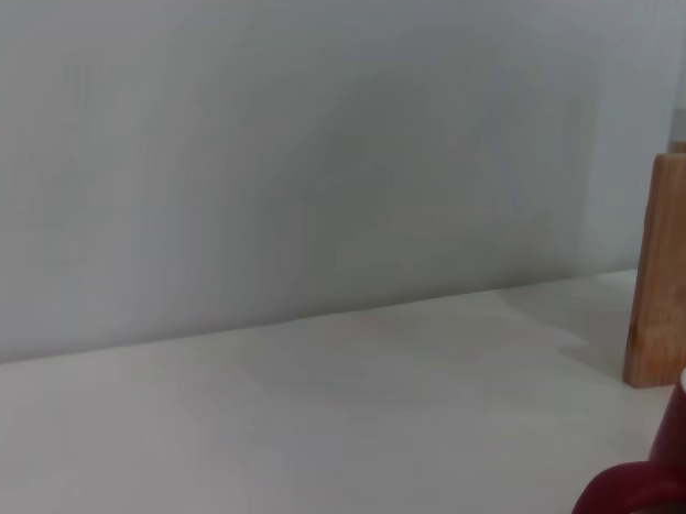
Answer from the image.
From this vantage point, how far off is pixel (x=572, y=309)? 55.5 centimeters from the camera.
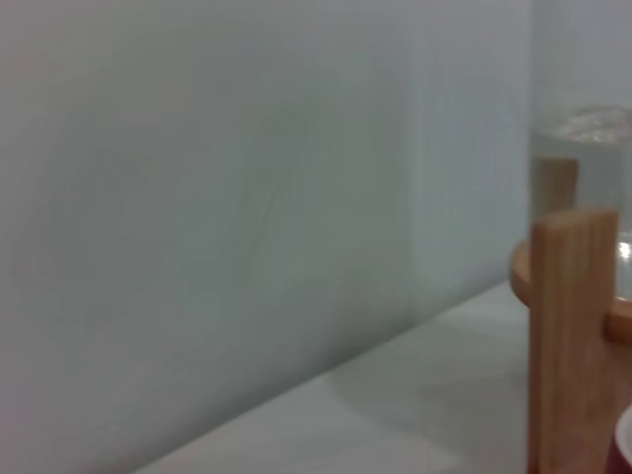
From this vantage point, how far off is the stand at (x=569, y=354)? 27.6 centimeters from the camera.
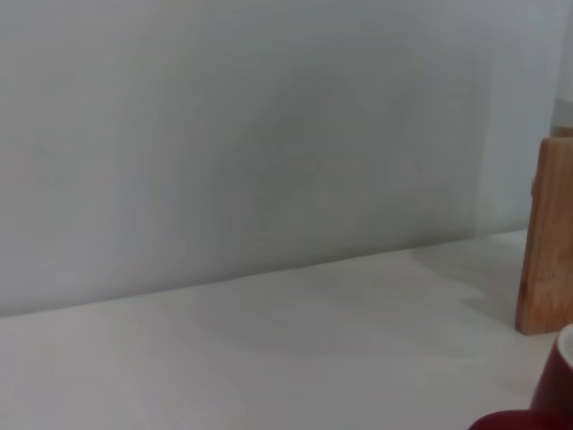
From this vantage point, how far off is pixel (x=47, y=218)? 41.8 centimeters from the camera.
